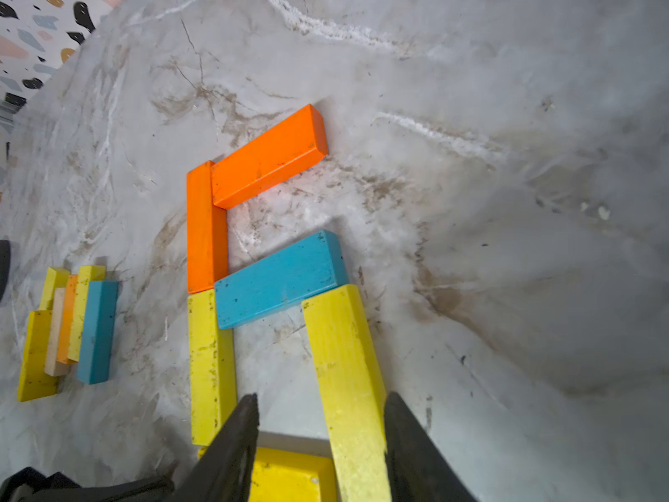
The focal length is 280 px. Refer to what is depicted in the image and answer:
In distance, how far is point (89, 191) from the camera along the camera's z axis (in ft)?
1.09

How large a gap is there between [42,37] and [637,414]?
796 mm

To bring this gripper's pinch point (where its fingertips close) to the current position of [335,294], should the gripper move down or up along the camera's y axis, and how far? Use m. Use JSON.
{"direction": "up", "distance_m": 0.030}

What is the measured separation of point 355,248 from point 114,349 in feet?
0.86

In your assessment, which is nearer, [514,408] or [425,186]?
[514,408]

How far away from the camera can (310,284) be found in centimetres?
14.8

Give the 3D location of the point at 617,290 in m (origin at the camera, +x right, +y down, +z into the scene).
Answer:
(0.100, 0.013, 0.105)

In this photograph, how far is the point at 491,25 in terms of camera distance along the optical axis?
0.14 meters

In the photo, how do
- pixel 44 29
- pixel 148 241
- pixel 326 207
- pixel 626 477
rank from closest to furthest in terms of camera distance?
pixel 626 477 → pixel 326 207 → pixel 148 241 → pixel 44 29

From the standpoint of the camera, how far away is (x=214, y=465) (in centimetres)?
6.4

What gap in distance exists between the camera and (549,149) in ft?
0.39

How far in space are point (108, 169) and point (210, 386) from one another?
0.29 metres

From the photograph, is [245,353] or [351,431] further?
[245,353]

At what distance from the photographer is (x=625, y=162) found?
0.354 ft

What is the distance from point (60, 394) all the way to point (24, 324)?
172mm

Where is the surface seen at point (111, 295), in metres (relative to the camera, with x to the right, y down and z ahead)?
(-0.220, 0.041, 0.267)

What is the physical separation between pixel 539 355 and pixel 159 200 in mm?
293

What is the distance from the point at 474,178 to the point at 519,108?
0.03 m

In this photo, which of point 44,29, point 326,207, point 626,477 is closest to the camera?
point 626,477

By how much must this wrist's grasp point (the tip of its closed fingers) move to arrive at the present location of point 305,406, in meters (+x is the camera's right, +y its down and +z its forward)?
(-0.012, 0.031, 0.062)

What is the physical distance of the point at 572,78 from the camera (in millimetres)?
118

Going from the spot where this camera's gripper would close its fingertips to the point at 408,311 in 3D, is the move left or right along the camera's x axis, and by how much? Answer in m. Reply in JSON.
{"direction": "right", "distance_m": 0.039}

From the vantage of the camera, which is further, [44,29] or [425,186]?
[44,29]

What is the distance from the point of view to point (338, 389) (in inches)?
5.30

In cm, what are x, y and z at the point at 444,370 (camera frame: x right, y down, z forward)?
(4.8, 4.9, 12.7)

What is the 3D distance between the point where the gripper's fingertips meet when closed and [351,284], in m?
0.06

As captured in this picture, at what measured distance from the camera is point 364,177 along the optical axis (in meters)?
0.16
